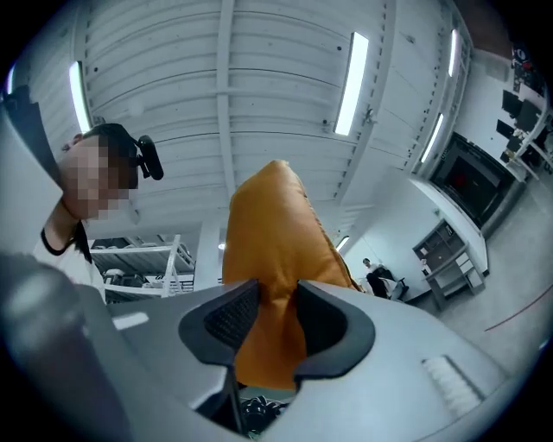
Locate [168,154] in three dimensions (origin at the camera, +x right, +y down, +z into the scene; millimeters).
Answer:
(-1432, -804, 1321)

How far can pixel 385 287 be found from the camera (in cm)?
201.9

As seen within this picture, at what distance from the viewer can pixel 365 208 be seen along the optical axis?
3.158 metres

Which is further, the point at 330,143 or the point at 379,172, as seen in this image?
the point at 379,172

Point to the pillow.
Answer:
(276, 232)

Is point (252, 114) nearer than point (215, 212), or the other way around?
point (252, 114)

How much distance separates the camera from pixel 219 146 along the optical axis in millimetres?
1468

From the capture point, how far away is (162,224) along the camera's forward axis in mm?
1742

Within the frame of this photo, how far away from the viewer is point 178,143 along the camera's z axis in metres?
1.286

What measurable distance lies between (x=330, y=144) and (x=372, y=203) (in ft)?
6.773

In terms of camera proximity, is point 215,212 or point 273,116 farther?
point 215,212

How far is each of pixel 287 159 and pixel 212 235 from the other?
1.526 m

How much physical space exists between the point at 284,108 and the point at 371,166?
6.558 feet

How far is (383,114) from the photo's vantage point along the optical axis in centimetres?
145.4

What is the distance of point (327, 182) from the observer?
227.7cm

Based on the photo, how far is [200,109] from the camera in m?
1.098

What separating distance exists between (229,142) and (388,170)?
3248 mm

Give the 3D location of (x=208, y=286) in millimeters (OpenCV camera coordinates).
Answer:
(-754, 778, 1234)
